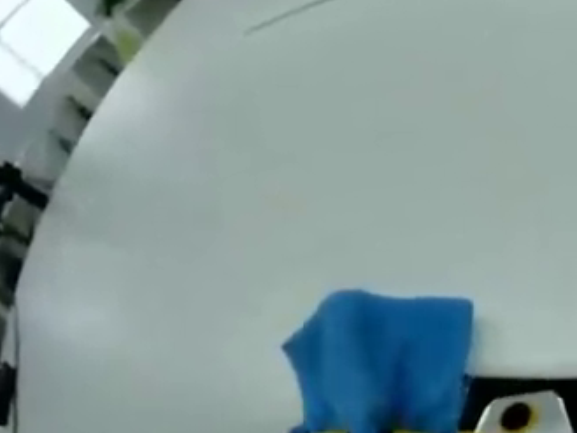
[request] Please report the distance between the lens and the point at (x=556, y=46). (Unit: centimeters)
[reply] 16.5cm
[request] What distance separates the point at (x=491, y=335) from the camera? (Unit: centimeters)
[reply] 11.8cm
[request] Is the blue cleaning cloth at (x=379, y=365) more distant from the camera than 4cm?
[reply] yes
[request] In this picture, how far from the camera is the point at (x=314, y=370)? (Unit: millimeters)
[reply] 116mm
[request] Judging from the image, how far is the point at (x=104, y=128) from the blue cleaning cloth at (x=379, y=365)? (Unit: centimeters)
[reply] 60.7cm
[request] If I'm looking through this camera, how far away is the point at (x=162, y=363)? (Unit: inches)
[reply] 8.3in
